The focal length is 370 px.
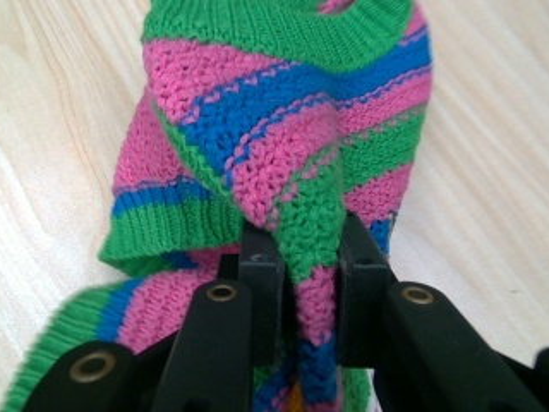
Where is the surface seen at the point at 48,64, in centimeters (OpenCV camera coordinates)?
(-10.7, -6.7, 17.1)

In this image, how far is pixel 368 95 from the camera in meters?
0.136

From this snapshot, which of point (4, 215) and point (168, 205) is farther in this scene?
point (4, 215)

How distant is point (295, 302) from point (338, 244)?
0.016 meters

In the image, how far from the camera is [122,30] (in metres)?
0.180

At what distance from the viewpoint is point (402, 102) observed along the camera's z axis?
14.0cm

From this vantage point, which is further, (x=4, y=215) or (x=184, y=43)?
(x=4, y=215)

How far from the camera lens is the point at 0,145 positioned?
16.0 cm

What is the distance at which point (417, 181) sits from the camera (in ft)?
0.589

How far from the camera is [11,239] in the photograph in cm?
15.1

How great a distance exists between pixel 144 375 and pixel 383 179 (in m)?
0.099

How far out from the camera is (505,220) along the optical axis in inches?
7.10

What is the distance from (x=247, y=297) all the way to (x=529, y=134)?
0.191m

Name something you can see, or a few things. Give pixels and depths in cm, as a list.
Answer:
- knit (283, 146): 8.7 cm

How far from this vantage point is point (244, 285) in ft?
0.236

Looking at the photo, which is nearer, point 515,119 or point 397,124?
point 397,124

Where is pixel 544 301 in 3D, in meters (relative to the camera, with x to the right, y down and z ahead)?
(0.123, 0.043, 0.173)

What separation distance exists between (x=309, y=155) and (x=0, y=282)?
0.140m
